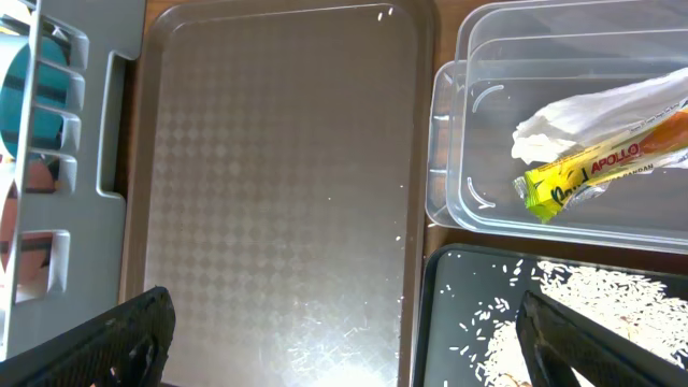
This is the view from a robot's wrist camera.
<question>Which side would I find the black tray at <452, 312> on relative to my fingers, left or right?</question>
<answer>right</answer>
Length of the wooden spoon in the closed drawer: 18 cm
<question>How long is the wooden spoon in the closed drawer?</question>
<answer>18 cm</answer>
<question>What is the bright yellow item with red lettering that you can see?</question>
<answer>It's a snack wrapper with the word APOLLO printed on it.</answer>
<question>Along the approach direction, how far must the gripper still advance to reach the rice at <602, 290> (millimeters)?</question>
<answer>137 mm</answer>
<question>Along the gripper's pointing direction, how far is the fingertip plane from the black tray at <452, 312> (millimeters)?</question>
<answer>151 mm</answer>
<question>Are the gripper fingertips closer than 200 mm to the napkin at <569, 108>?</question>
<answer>no</answer>
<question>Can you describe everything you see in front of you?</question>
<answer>I'm looking down at a large brown baking tray with a textured checkered surface, with a grey slatted basket holding teal and reddish-brown items to its left. On the right is a clear plastic container with a yellow wrapper and something white and crumpled inside, and below it a dark tray scattered with white grains. My two black gripper fingers reach in from the bottom corners.</answer>
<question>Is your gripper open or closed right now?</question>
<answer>My gripper is open, with its two black fingers spread wide apart.</answer>
